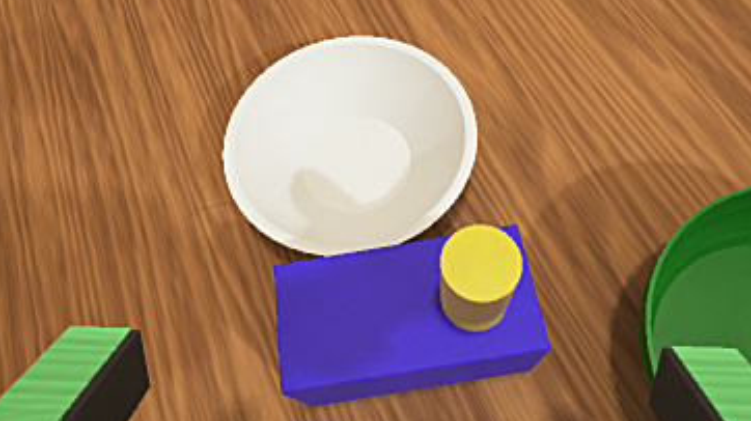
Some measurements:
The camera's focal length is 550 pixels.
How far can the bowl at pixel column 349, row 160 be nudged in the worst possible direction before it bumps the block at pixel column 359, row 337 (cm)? 0.5 centimetres
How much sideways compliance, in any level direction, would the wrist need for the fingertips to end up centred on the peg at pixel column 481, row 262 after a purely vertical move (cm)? 3.2 centimetres
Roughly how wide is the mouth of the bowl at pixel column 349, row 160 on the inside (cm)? 8.8 centimetres
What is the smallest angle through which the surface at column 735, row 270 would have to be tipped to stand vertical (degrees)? 90°
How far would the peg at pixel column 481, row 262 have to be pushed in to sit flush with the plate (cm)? 3.3 centimetres
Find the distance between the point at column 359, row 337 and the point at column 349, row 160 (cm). 8.9 centimetres
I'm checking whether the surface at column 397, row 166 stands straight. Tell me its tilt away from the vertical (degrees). 89°
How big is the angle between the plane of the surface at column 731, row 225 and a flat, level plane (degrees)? 66°
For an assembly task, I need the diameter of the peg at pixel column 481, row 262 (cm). 1.9 centimetres
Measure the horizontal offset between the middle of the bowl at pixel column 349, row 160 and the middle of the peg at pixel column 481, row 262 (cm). 8.0 centimetres
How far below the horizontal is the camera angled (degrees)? 65°
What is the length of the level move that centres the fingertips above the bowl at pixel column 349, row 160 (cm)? 9.8 centimetres
